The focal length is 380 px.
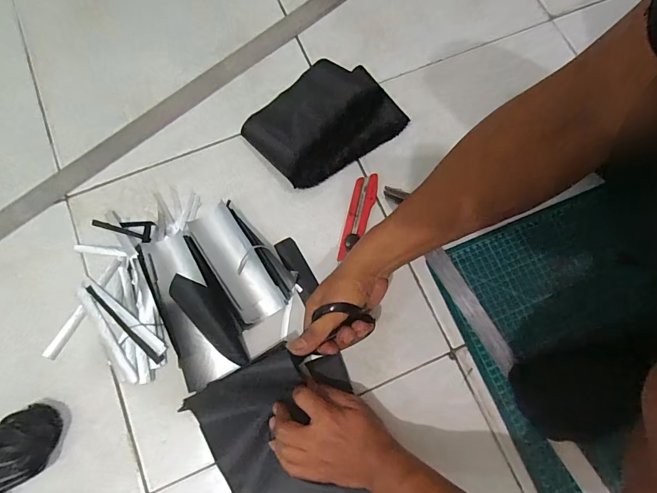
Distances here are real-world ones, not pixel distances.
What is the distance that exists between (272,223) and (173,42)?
0.327 meters

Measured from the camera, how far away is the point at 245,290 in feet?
1.609

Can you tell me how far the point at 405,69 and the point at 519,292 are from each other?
37.6cm

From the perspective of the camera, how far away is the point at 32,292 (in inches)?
19.06

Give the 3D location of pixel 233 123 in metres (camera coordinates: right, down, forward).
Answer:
(-0.141, -0.182, 0.558)

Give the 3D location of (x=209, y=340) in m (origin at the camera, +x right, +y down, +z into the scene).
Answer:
(-0.147, 0.116, 0.467)

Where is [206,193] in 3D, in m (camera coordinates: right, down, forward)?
(-0.170, -0.074, 0.528)

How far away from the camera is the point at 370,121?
0.516 metres

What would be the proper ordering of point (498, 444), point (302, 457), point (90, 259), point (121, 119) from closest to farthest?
1. point (302, 457)
2. point (498, 444)
3. point (90, 259)
4. point (121, 119)

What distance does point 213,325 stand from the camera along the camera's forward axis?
1.527 ft

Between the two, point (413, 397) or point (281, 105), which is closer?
point (413, 397)

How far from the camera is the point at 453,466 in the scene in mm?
446

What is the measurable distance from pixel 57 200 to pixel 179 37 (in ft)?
0.987

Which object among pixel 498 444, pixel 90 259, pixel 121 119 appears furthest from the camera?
pixel 121 119

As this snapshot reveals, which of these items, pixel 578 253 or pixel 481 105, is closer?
pixel 578 253

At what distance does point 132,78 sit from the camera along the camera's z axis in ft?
1.888

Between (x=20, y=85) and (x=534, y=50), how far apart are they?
79.3cm

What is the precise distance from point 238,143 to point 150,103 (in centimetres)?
15.3

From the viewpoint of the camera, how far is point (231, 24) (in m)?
0.599

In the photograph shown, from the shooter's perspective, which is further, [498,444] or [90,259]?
[90,259]

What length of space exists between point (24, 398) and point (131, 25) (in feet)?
1.777

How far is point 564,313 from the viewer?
1.595 ft

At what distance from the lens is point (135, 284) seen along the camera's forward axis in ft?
1.590
